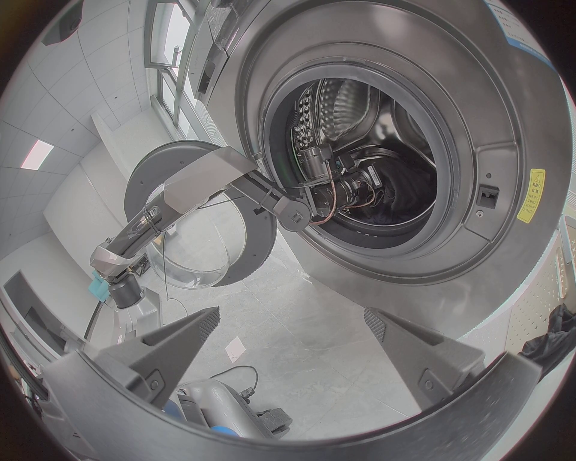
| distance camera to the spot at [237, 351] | 522 millimetres |
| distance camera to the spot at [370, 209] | 301 millimetres |
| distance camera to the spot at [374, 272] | 307 millimetres |
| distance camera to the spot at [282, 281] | 721 millimetres |
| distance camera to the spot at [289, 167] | 340 millimetres |
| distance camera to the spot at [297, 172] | 359 millimetres |
